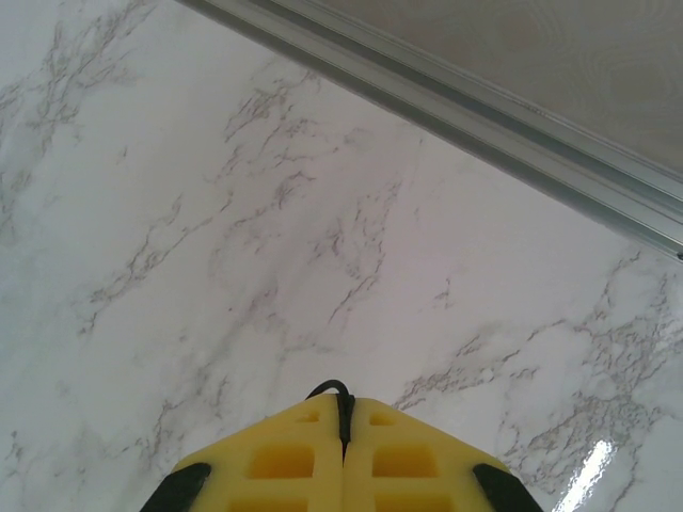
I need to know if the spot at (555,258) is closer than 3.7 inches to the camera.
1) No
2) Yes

1

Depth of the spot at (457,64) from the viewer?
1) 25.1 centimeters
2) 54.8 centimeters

1

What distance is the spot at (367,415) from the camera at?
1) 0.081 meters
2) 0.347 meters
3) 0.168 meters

1

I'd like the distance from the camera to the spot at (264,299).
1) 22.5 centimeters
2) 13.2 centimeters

1

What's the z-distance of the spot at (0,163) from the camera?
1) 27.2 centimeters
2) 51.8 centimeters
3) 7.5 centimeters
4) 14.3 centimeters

1

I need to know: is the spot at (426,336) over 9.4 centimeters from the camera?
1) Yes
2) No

1

